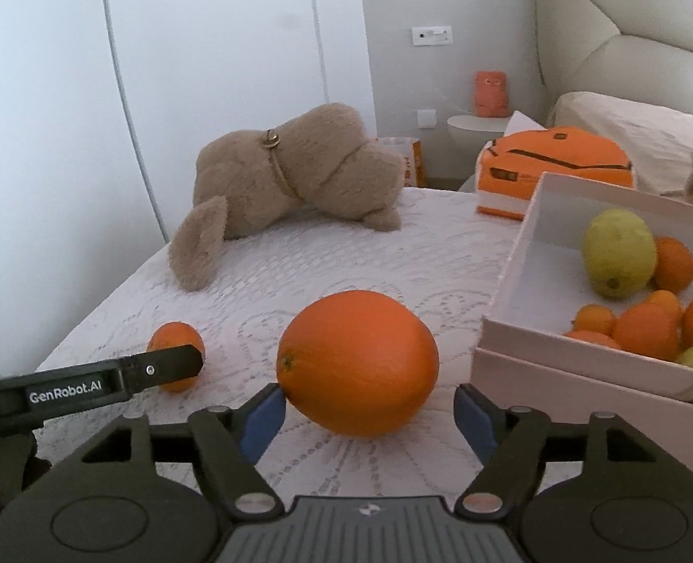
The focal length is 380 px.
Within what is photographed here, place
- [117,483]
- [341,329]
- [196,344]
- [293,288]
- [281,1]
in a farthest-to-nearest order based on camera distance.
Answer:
[281,1] > [293,288] > [196,344] > [341,329] > [117,483]

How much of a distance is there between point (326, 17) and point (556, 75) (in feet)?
2.736

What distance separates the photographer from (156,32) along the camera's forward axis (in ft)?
1.780

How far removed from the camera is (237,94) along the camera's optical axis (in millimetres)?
804

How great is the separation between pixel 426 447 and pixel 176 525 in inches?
5.76

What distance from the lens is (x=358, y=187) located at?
33.8 cm

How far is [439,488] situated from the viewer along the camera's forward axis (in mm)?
151

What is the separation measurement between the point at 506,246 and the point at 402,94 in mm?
1461

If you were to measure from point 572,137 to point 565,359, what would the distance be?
26.4cm

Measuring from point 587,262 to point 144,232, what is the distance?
67.2 cm

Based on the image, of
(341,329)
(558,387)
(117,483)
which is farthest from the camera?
(558,387)

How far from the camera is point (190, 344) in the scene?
0.691ft

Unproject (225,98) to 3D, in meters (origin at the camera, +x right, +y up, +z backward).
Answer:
(-0.275, 0.413, -0.769)

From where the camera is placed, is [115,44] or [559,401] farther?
[115,44]

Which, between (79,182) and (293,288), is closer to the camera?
(293,288)

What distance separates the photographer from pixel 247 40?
78.5 cm

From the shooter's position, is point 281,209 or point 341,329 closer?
point 341,329

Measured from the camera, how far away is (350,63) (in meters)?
1.329

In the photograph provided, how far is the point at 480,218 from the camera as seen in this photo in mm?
355

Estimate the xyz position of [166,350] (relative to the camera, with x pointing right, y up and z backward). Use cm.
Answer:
(-9.6, -3.6, -18.7)

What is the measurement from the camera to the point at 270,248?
0.361m

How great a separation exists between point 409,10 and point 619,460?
1.710 m

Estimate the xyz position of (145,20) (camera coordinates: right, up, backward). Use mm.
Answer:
(-373, 479, -509)
